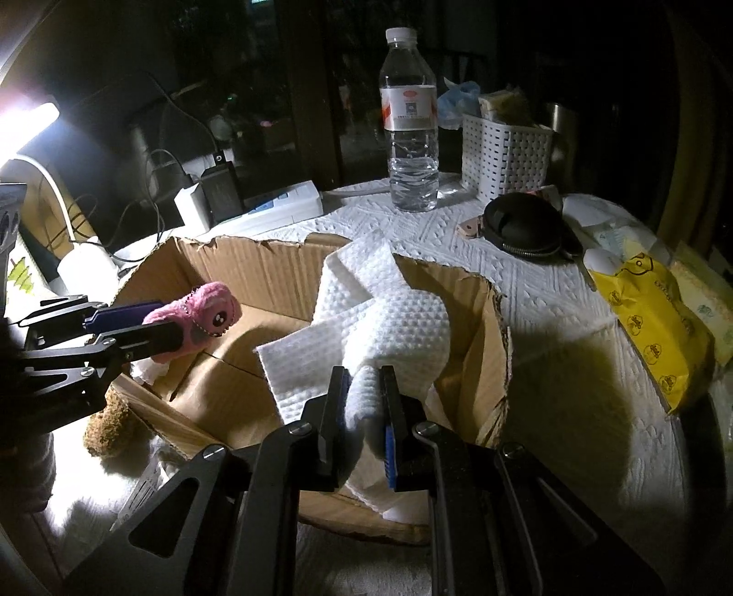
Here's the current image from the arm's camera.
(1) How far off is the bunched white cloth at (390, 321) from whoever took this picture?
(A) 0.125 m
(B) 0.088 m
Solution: (A)
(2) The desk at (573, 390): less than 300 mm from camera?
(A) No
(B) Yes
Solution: (B)
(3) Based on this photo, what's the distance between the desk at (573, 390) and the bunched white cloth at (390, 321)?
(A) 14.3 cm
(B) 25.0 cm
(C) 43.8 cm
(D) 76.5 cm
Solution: (A)
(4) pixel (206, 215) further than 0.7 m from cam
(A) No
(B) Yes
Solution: (A)
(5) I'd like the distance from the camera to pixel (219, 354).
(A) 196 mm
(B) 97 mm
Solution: (A)
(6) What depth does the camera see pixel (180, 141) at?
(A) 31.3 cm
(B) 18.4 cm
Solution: (A)
